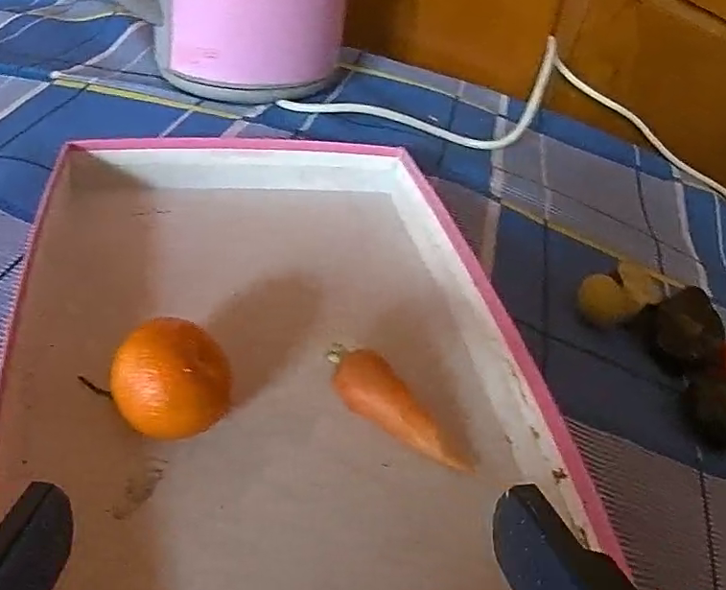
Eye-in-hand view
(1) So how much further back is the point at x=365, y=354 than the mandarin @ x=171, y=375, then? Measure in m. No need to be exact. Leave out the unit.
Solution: 0.05
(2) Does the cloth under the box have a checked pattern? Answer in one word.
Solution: Yes
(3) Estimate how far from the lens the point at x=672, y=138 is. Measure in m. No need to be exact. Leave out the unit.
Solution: 0.52
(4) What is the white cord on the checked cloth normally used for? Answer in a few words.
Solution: Carrying electrical power
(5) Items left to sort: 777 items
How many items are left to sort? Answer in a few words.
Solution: 777 items
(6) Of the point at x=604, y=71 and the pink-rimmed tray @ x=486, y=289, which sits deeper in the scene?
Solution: point at x=604, y=71
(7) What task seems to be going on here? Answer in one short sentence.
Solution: A gripper seems to be picking up or placing produce in a shallow box.
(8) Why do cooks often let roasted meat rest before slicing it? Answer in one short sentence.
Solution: Resting helps the meat keep more of its juices when it is cut.
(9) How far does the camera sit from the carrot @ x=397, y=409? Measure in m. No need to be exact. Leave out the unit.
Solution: 0.21
